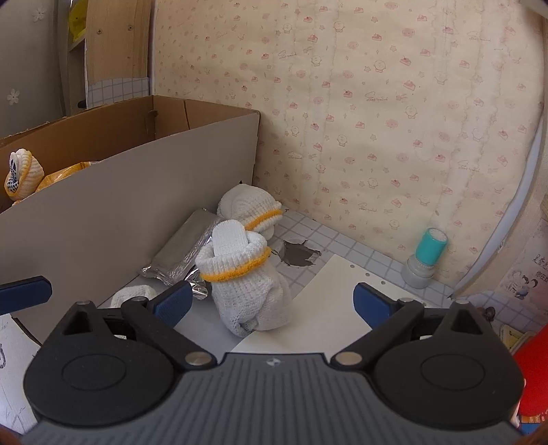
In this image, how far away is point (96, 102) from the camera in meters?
0.342

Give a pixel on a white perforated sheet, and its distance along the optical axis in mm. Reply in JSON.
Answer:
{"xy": [329, 308], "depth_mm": 215}

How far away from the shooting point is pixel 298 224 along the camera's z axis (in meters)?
0.318

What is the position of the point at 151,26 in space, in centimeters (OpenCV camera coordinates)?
(-23.8, -38.2, 34.2)

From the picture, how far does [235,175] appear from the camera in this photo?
1.027 feet

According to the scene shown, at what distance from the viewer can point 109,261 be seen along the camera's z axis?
18.1 centimetres

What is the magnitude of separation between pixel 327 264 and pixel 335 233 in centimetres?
6.0

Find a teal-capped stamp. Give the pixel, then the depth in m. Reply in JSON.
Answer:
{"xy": [426, 257], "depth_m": 0.225}

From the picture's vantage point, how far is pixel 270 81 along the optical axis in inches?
10.59

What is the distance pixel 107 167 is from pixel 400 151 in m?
0.251

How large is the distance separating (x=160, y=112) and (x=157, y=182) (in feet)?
0.822

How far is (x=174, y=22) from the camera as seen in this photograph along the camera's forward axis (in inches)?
11.87

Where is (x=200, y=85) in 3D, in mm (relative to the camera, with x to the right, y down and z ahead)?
(-111, -207, 334)

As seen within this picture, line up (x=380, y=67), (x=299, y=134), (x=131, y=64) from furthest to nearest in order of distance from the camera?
(x=131, y=64)
(x=299, y=134)
(x=380, y=67)

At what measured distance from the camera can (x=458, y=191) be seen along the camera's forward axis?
197 mm

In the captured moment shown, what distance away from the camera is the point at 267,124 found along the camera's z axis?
30.4cm

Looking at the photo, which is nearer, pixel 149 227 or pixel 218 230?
pixel 218 230

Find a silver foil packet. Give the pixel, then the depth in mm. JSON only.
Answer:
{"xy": [178, 253], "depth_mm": 213}

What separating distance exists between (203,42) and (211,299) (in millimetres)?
341

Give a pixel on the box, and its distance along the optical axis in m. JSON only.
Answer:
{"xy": [130, 205], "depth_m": 0.184}

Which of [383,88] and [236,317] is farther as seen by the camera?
[383,88]
